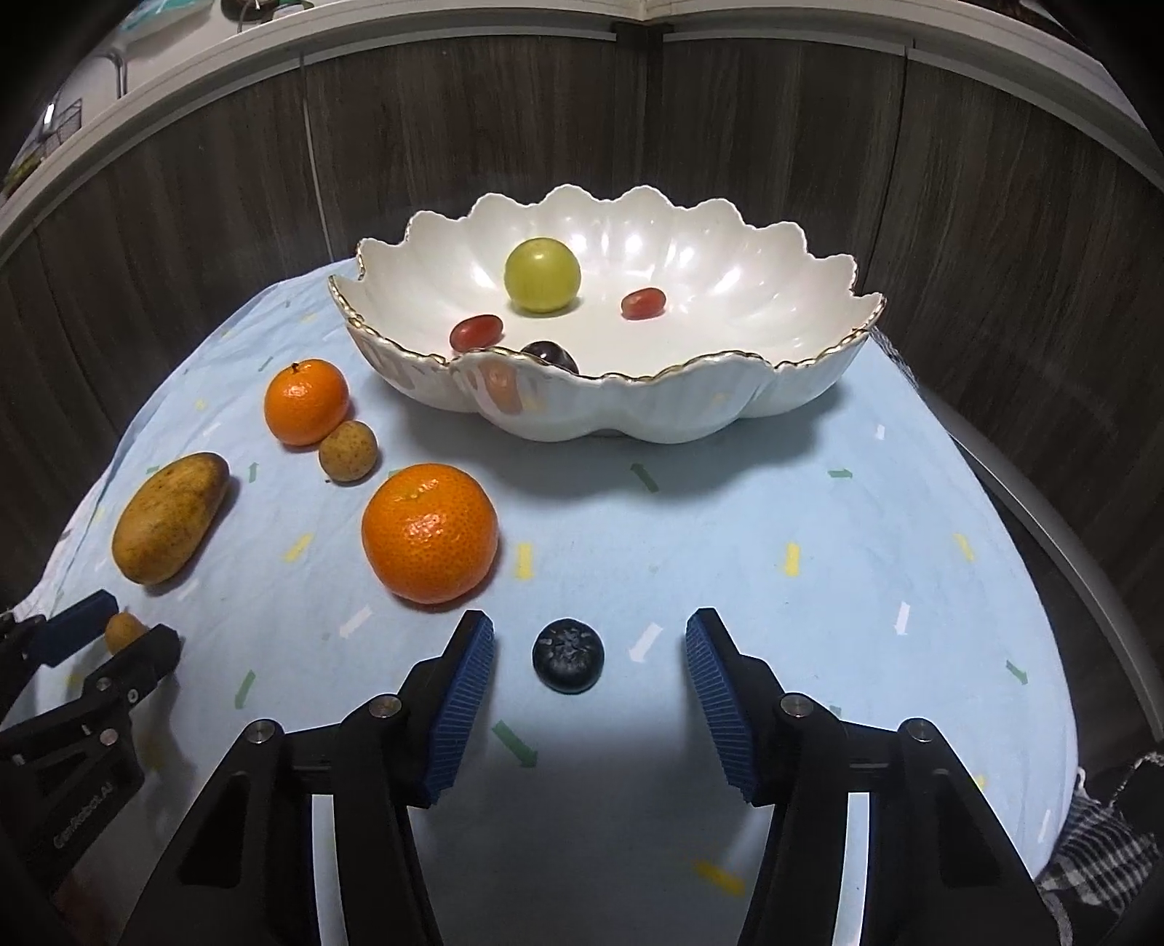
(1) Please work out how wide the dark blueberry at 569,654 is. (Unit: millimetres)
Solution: It measures about 21 millimetres.
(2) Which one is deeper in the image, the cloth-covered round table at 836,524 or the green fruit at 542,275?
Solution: The more distant is the green fruit.
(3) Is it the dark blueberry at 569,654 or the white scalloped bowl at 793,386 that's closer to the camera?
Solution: Pretty sure it's the dark blueberry.
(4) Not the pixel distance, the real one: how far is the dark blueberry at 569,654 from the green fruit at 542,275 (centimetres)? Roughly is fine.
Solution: Roughly 21 centimetres in a straight line.
